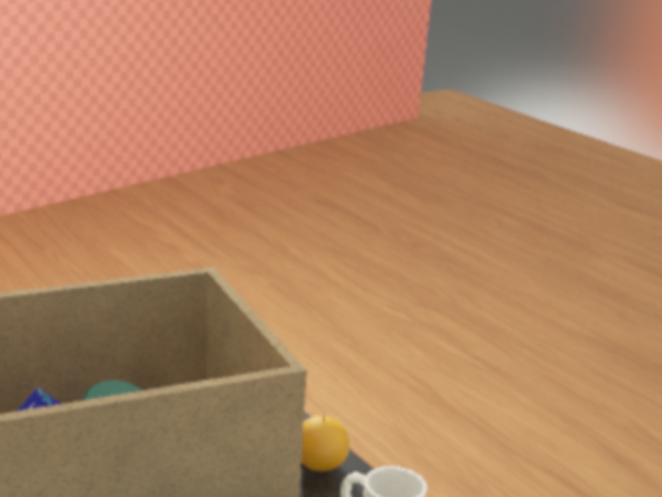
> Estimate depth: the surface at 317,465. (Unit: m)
1.28
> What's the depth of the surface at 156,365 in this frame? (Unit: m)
1.35
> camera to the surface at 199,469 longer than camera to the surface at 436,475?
No
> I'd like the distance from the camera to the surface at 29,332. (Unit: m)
1.25
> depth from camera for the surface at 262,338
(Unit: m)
1.18
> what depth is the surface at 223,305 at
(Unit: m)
1.29
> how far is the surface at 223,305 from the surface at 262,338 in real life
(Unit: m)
0.13
